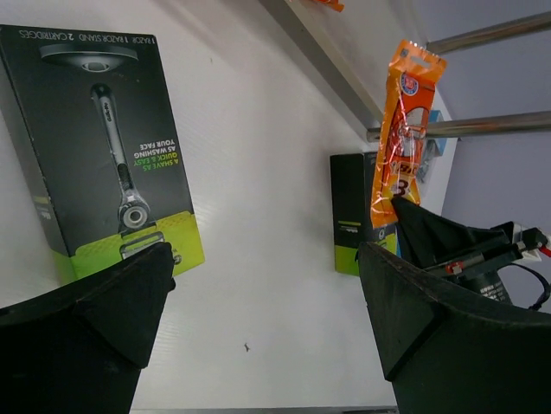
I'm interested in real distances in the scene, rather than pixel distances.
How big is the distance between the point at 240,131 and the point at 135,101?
0.151 m

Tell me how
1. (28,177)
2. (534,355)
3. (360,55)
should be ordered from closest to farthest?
(534,355)
(28,177)
(360,55)

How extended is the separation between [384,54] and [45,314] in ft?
1.622

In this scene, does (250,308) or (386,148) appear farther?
(250,308)

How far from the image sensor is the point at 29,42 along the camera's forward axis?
0.632ft

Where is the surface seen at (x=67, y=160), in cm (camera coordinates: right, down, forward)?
(-12.8, -2.9, 20.9)

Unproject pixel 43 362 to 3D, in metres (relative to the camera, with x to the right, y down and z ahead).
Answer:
(-0.048, 0.032, 0.069)

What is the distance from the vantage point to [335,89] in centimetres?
49.3

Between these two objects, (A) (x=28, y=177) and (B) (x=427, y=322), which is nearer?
(B) (x=427, y=322)

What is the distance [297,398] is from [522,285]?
0.571 meters

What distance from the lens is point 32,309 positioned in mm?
77

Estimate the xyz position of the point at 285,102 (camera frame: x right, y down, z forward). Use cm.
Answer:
(1.3, -13.0, 42.2)

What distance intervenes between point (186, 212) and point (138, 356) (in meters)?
0.165

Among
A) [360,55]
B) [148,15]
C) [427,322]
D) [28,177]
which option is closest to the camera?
[427,322]

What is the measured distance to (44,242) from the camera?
0.817 ft

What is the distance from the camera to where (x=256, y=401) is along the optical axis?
42.0 centimetres

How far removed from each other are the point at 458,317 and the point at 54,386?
88mm

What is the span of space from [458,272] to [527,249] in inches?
4.29

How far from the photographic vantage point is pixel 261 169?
0.401 meters

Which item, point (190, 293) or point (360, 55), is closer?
point (190, 293)

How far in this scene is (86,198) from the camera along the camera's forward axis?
8.56 inches

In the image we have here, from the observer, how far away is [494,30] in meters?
0.488

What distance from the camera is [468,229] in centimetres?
34.4
